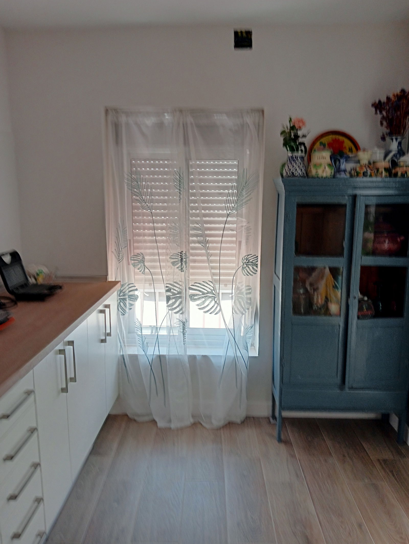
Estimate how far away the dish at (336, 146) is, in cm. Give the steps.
Endpoints: (307, 156), (359, 145)
True size: about 31.9 cm
Apparent size = sqrt((359 - 307)^2 + (156 - 145)^2) = 53 px
Focal length: about 440 px
Depth = focal length * true size / apparent size = 440 * 31.9 / 53 = 264.8 cm
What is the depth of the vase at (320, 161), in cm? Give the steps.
Endpoints: (324, 149), (324, 177)
True size: about 16.5 cm
Apparent size = 177 - 149 = 28 px
Depth = focal length * true size / apparent size = 440 * 16.5 / 28 = 259.3 cm
